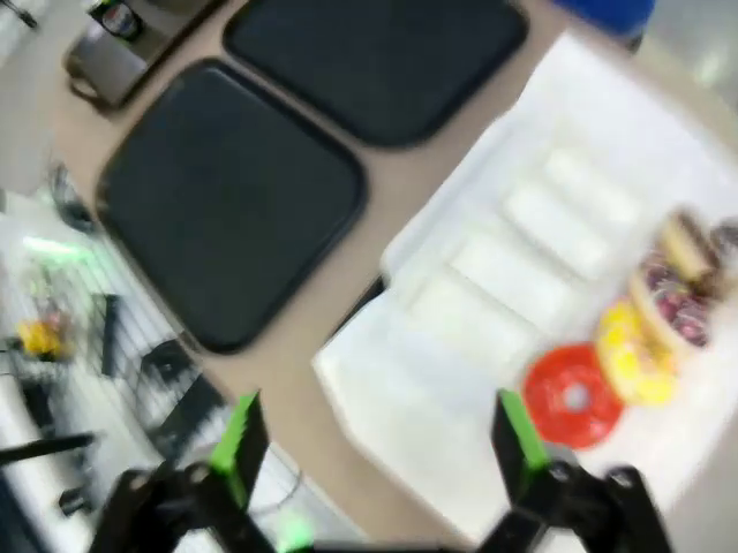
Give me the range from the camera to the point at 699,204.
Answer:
Roughly 30.2 centimeters.
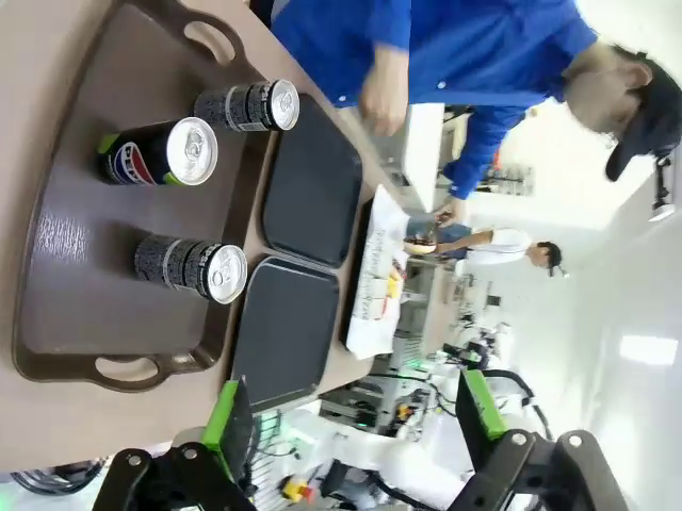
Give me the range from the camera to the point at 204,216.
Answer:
Roughly 45.1 centimeters.
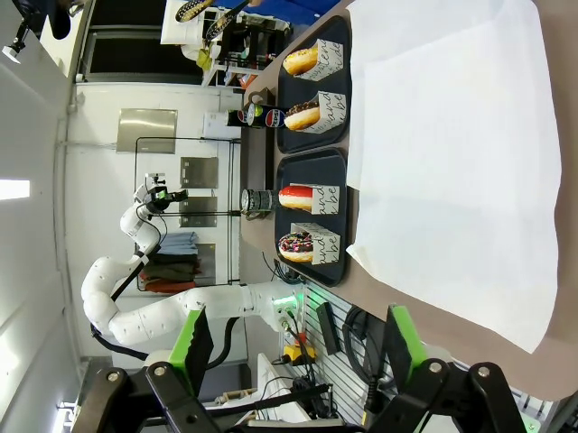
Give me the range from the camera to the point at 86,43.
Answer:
Roughly 337.4 centimeters.
